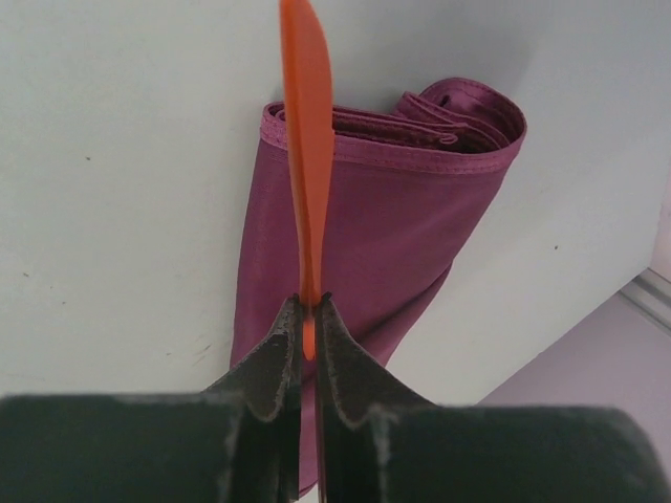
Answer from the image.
camera depth of pixel (471,304) ... 29 centimeters.
pixel (517,307) distance from pixel (410,24) ... 24 centimeters.
depth order pixel (435,159) vs pixel (396,292) - farther ... Pixel (396,292).
pixel (77,280)/pixel (517,307) farther from lens ... Pixel (517,307).
